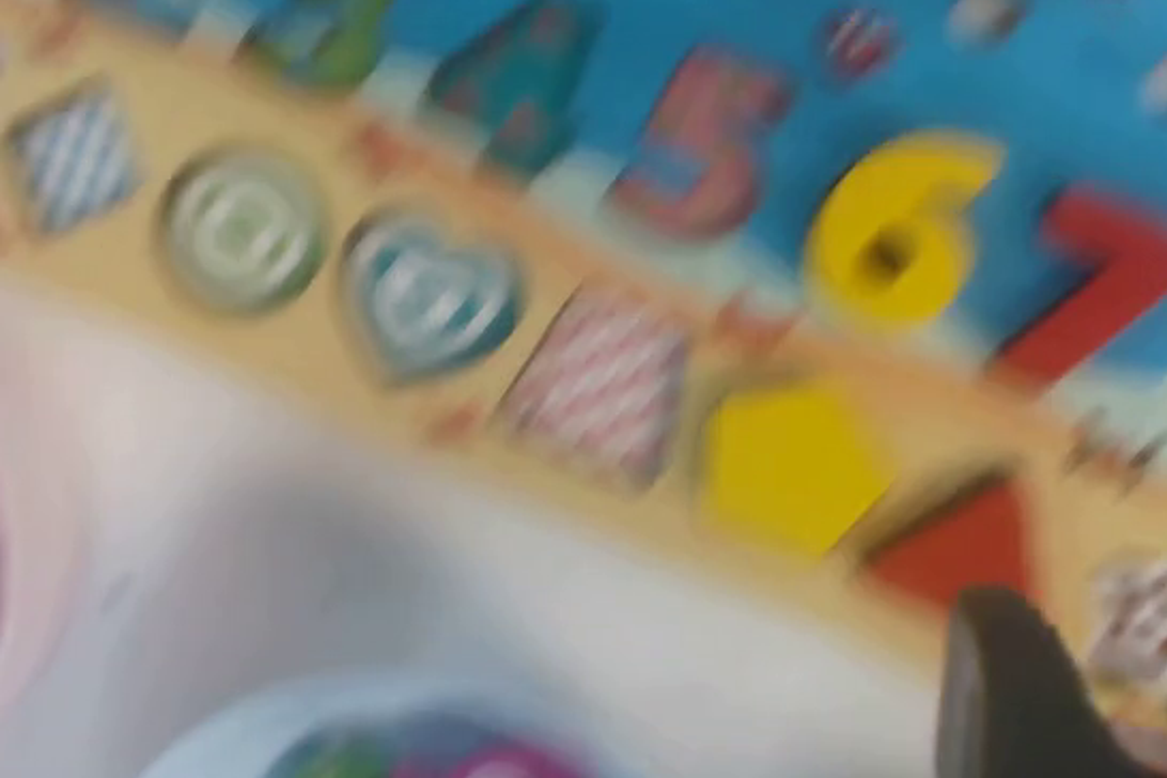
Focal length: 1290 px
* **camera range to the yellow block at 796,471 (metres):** 0.259
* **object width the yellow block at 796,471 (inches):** 1.4
